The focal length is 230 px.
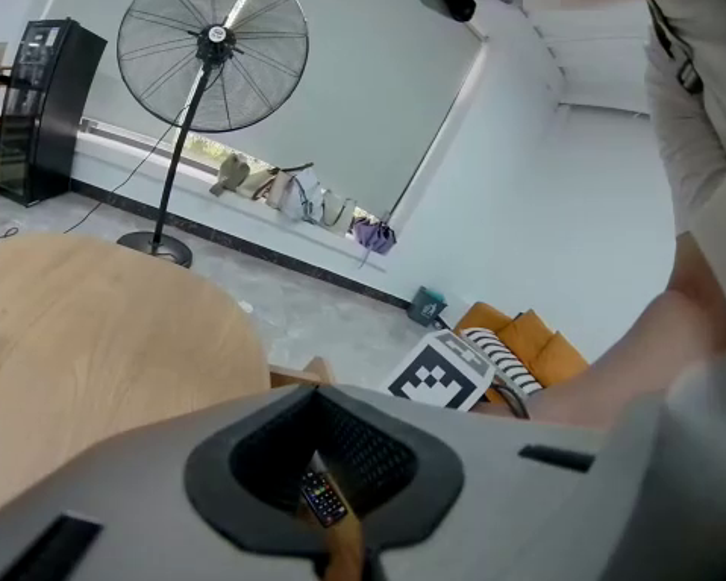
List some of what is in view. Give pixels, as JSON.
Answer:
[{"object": "standing fan", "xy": [211, 43]}]

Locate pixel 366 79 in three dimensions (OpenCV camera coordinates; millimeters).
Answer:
(97, -1506, 1278)

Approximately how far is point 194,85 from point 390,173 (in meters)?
1.49

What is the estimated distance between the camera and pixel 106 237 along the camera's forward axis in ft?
2.39

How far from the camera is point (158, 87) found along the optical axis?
44.8cm

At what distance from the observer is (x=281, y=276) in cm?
151.1

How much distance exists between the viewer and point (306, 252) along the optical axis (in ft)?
5.43

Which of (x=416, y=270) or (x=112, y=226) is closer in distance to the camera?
(x=112, y=226)

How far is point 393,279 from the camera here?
2067 mm

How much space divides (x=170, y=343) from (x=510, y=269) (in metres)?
3.01

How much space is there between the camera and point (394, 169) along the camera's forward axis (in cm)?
173.1

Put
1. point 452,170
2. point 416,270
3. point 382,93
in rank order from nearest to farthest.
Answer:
point 382,93
point 452,170
point 416,270

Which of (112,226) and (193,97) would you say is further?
(112,226)

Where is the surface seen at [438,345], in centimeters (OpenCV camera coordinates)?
(6.1, 4.3, 18.3)

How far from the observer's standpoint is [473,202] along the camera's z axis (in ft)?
6.24

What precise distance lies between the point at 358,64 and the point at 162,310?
1915 millimetres

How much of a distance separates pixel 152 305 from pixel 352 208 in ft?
5.14

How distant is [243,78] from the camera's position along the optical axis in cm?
63.0
